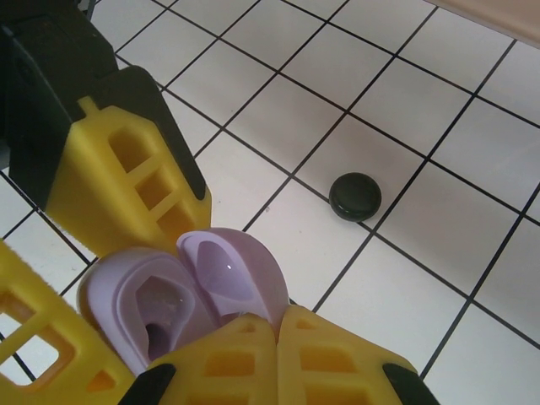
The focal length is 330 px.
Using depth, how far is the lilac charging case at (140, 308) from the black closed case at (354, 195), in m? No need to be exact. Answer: approx. 0.26 meters
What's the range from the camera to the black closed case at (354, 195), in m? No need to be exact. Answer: approx. 0.32 meters
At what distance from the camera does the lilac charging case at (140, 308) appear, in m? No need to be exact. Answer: approx. 0.08 meters
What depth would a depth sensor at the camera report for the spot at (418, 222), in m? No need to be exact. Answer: approx. 0.32 meters
